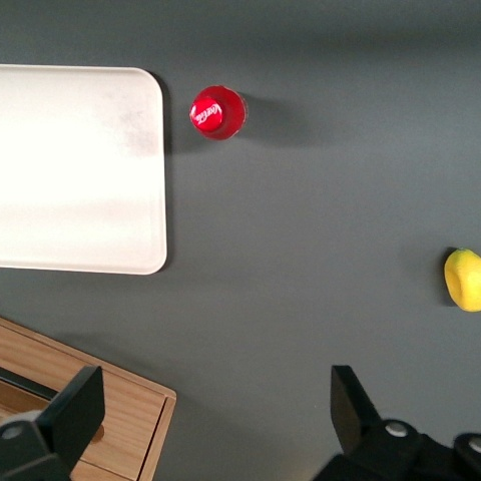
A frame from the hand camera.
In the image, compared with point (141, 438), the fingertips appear higher.
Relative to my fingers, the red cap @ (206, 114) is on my left.
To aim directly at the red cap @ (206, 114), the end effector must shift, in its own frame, up.
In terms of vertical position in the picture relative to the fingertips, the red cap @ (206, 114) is further up.
